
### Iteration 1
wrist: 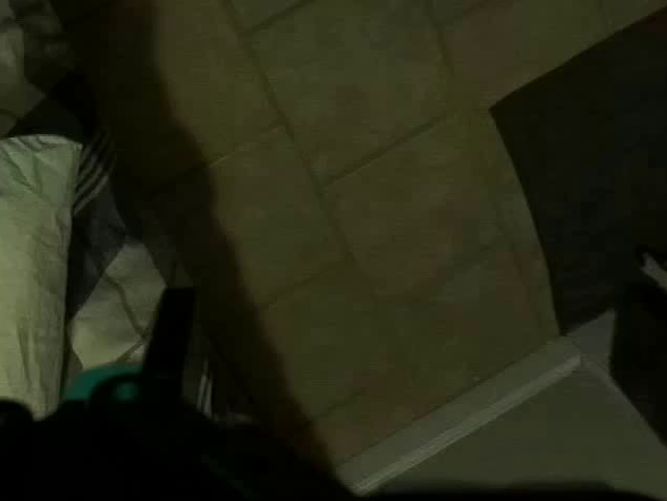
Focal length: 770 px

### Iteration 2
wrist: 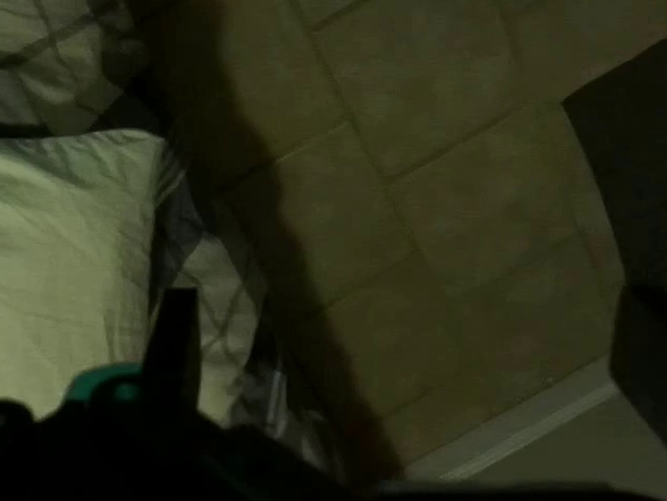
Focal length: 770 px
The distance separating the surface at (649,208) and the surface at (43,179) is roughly 4.3 feet.
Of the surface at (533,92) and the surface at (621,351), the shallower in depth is the surface at (621,351).
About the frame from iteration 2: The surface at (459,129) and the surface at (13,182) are 3.2 feet apart.
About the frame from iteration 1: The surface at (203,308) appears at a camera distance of 4.6 feet.
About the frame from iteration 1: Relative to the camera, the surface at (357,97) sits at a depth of 4.3 feet.
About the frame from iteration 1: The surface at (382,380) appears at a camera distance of 5.3 feet.
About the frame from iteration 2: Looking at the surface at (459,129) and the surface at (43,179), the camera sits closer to the surface at (43,179).
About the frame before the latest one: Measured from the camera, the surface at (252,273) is 4.6 feet away.
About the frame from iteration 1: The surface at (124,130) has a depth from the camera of 4.0 feet.
